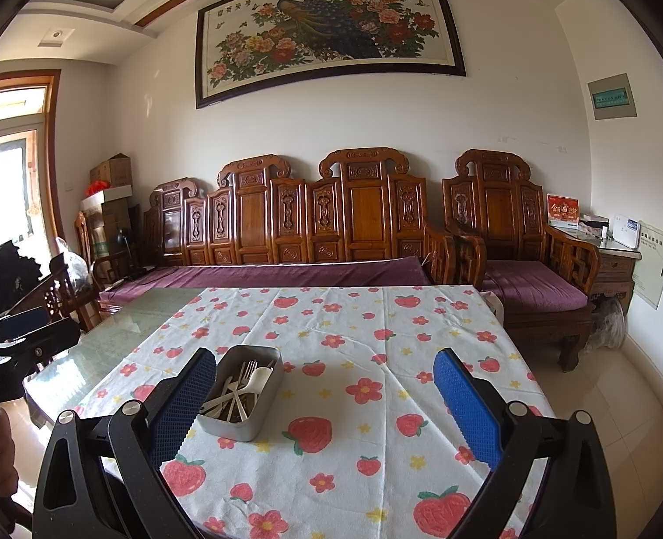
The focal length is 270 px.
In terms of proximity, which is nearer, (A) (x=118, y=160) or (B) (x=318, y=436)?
(B) (x=318, y=436)

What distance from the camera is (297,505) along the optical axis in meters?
0.255

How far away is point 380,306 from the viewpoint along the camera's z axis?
77.7cm

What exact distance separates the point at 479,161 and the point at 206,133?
179.2 centimetres

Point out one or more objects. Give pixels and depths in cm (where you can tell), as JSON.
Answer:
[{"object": "side table", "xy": [610, 252]}, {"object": "grey metal tin", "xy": [256, 423], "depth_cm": 37.2}, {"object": "strawberry-print tablecloth", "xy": [370, 331], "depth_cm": 66.1}]

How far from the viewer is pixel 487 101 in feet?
3.986

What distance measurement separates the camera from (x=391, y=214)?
4.827ft

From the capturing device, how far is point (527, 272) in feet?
3.678

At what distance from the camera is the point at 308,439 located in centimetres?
36.9

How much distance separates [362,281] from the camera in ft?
4.061

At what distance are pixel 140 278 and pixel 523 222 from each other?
254.2 cm

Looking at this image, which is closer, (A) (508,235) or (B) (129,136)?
(A) (508,235)

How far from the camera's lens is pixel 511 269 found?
116.5 cm

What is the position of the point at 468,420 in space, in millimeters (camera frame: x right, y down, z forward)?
(50, 54, 77)

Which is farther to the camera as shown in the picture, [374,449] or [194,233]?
[194,233]

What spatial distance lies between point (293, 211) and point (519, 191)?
1.404 meters

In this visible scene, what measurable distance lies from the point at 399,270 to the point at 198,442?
1.162 meters

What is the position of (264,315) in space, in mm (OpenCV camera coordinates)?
(-198, 136, 778)
